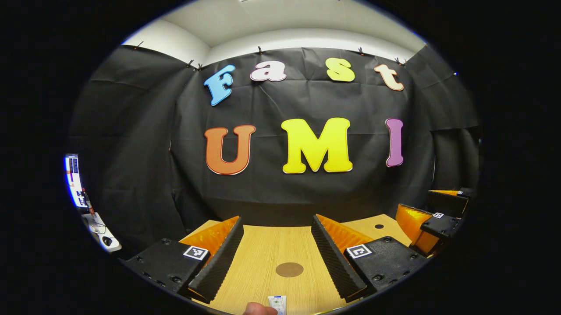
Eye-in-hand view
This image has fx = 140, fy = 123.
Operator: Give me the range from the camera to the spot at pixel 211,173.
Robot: 66.5 cm
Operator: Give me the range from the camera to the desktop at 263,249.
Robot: 43.4 cm
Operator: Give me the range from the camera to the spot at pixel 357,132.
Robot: 63.5 cm
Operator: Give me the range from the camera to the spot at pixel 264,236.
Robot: 54.1 cm
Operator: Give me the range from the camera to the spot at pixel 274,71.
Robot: 68.2 cm
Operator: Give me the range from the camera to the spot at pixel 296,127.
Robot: 64.3 cm
